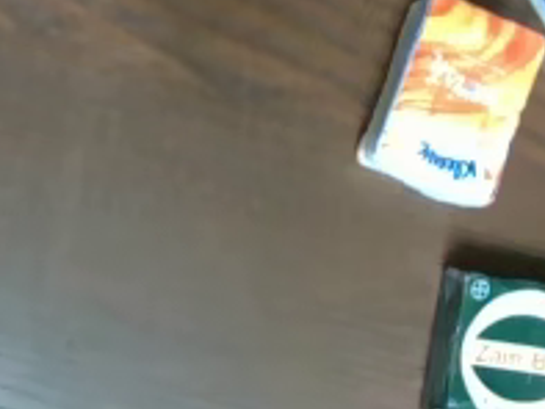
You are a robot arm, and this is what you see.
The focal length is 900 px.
What's the depth to the spot at column 15, row 324 in centimetres? Reply in plain English. Answer: The depth of the spot at column 15, row 324 is 34.6 centimeters.
Measure how far the spot at column 195, row 366 and the spot at column 186, row 371 are from each other. (Unit: centimetres) Reply in plain English. Answer: The Euclidean distance from the spot at column 195, row 366 to the spot at column 186, row 371 measures 0.4 centimeters.
What is the distance between the spot at column 255, row 37 and the spot at column 37, row 208, measured point to point in centimetres? Reply in plain English. Answer: From the spot at column 255, row 37 to the spot at column 37, row 208 it is 10.8 centimeters.
Say the depth of the spot at column 255, row 37. (Unit: centimetres) Reply in plain English. Answer: The image puts the spot at column 255, row 37 at a depth of 36.1 centimeters.
I want to know how far the spot at column 195, row 366 is from the camera. (Unit: centimetres) Reply in plain English. Answer: The spot at column 195, row 366 lies at roughly 35.7 centimeters from the camera.
From the camera, how far is the spot at column 159, row 109 in centimetres? Reply in plain English. Answer: Seen from the camera, the spot at column 159, row 109 lies at a depth of 35.5 centimeters.
Is the camera more than 50 centimeters away from the spot at column 206, row 244? (Y/N) Answer: N
